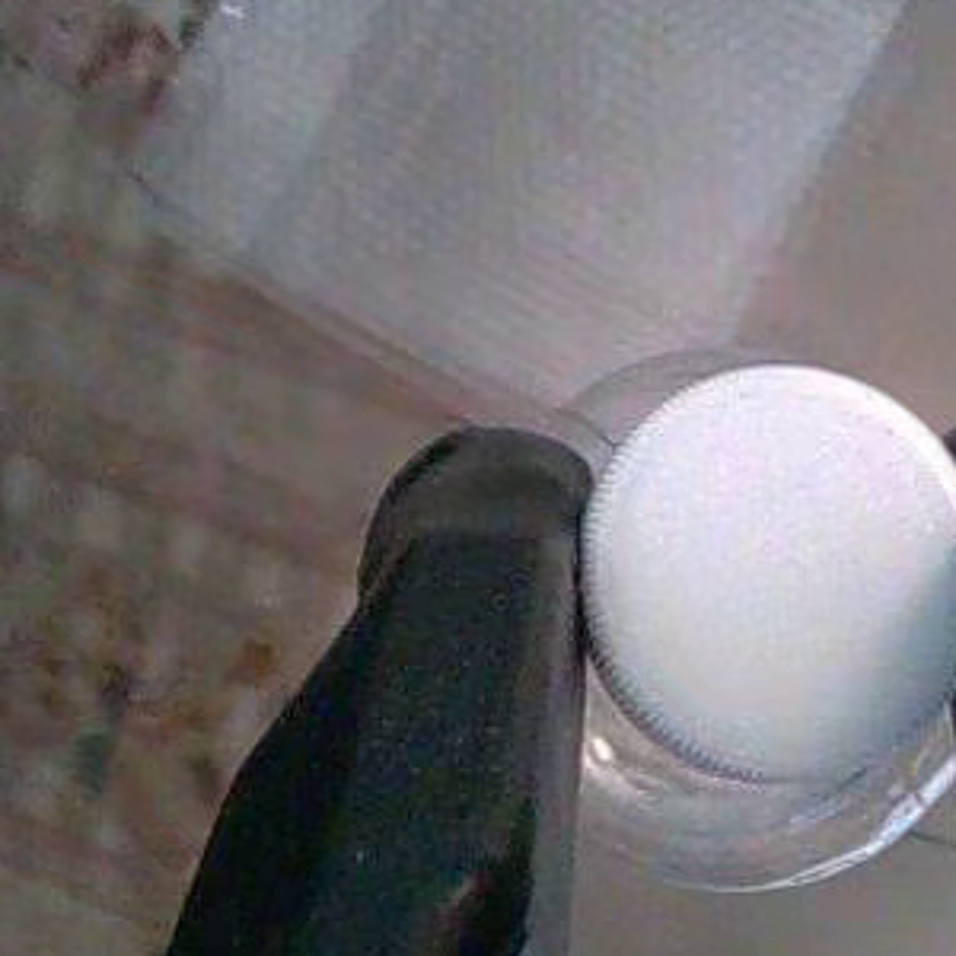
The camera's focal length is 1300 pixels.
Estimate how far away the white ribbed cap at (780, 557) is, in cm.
8.5
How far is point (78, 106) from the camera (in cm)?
70.3
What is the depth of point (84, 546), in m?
0.743
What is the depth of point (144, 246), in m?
0.704
